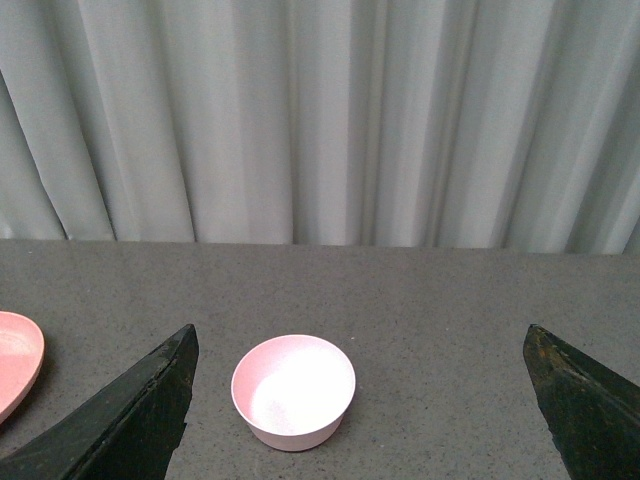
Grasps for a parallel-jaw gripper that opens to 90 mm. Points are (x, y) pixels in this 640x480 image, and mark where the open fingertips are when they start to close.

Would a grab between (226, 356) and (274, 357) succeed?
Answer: No

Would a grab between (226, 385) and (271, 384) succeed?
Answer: Yes

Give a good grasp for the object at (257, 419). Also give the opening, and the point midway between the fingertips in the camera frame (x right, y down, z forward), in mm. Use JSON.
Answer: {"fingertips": [[279, 468], [295, 408]], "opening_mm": 64, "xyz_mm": [-31, 184, 381]}

